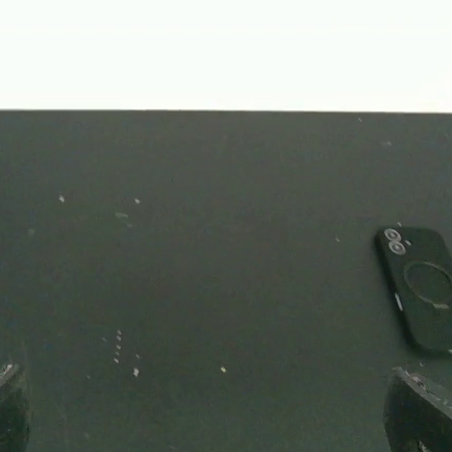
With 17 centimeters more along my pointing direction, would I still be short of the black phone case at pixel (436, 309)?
Yes.
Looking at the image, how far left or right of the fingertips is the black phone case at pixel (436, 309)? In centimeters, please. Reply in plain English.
Taken left-right from the claw, the black phone case at pixel (436, 309) is located 22.1 centimeters right.
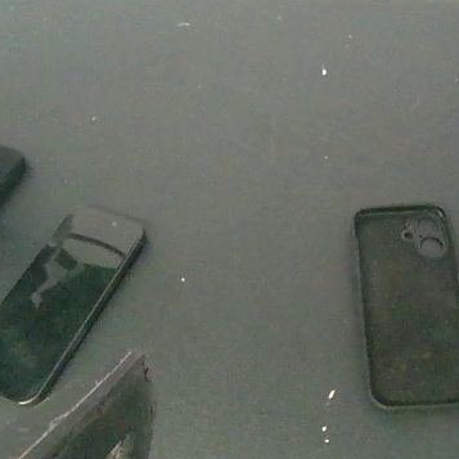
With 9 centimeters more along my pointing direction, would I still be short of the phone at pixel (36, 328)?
Yes.
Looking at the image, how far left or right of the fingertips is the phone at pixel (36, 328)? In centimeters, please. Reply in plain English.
Taken left-right from the claw, the phone at pixel (36, 328) is located 19.7 centimeters left.
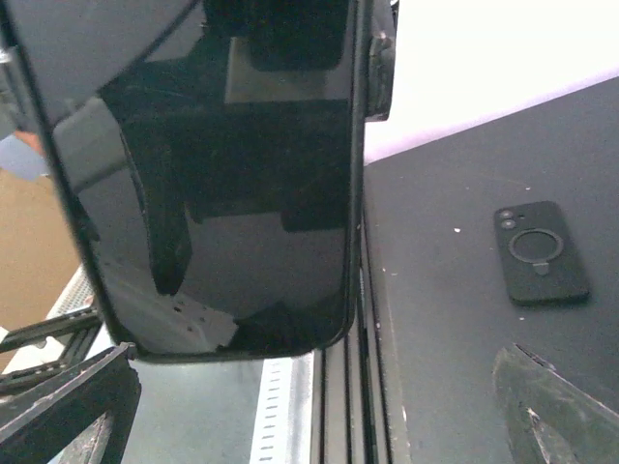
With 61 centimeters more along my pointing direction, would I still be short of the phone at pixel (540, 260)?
No.
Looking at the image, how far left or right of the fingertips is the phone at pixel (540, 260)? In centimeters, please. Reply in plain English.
Taken left-right from the claw, the phone at pixel (540, 260) is located 25.3 centimeters right.
